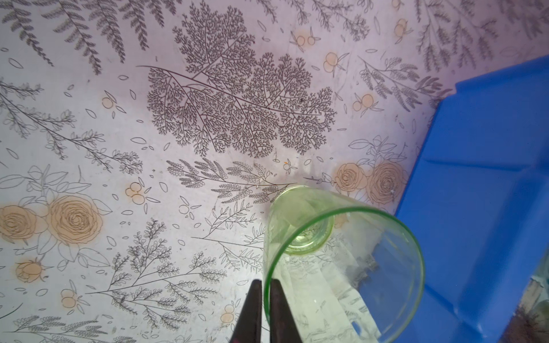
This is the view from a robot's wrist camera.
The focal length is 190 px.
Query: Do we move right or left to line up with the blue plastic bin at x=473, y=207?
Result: right
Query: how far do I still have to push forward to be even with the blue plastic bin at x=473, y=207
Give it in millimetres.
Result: 45
